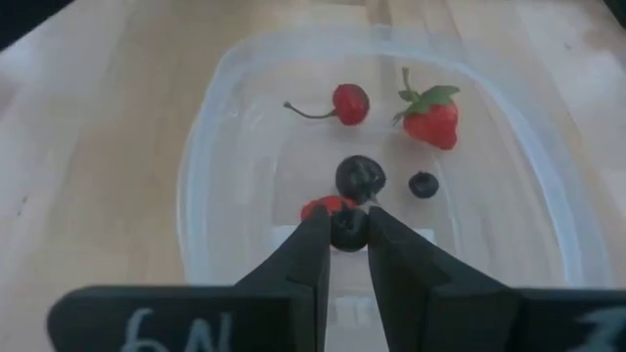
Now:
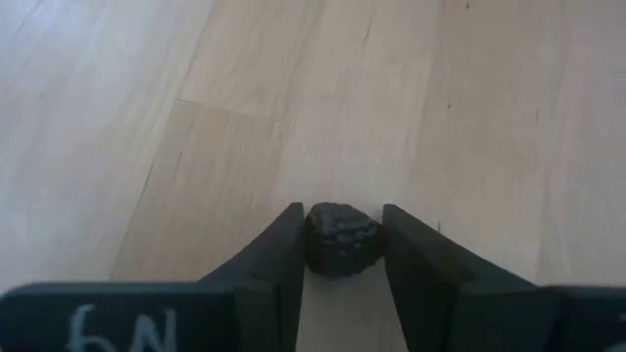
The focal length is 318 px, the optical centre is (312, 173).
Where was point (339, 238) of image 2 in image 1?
moved
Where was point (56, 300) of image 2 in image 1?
on the gripper
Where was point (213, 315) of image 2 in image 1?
on the gripper
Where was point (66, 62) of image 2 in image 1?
out of view
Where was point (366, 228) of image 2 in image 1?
moved
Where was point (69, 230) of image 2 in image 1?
out of view
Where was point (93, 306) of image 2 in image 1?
on the gripper
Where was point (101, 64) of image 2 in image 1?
out of view
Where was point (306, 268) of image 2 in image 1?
on the gripper
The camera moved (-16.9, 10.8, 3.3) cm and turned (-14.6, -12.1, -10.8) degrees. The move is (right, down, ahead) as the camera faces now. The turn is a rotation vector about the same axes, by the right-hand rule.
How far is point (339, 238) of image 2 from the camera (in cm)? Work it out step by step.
Match in image 1: it moved, so can't triangulate
Depth by eye ≈ 9.9 cm
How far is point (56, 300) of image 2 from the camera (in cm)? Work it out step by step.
Match in image 1: it moves with the camera, so can't triangulate
Depth by eye ≈ 3.5 cm
